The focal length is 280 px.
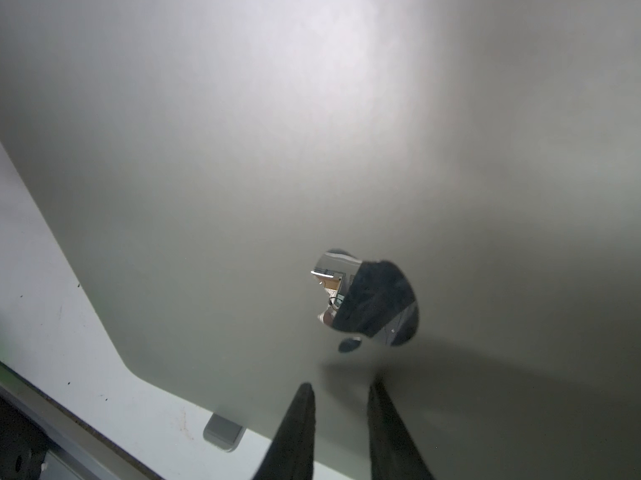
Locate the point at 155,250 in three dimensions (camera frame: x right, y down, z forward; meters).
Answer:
(-0.059, 0.004, 0.108)

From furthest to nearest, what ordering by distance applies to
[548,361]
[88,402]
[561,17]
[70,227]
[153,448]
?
[88,402], [153,448], [70,227], [548,361], [561,17]

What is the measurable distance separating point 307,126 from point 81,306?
261mm

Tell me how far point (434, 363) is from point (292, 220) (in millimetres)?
54

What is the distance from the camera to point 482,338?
6.7cm

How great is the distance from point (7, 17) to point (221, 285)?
89 millimetres

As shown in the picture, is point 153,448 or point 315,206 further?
point 153,448

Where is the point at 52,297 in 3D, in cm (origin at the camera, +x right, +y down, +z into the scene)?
(-21.7, 4.4, 24.8)

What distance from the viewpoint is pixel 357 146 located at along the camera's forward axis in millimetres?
58

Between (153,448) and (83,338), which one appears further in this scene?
(83,338)

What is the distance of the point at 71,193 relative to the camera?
11.4cm

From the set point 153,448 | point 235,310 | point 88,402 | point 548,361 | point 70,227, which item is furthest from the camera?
point 88,402

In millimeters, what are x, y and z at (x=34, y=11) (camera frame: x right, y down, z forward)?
(-74, -55, 79)

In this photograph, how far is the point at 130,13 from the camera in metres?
0.067

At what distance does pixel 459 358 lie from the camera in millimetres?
73

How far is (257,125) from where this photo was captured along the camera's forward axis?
2.59 inches

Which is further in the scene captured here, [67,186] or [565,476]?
[67,186]

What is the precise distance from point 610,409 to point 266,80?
0.104 metres

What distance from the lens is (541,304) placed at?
5.7cm

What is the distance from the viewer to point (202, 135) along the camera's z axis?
0.243ft

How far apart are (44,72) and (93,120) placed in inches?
0.68

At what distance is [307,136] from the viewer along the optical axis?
0.062 m

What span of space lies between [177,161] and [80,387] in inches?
9.26
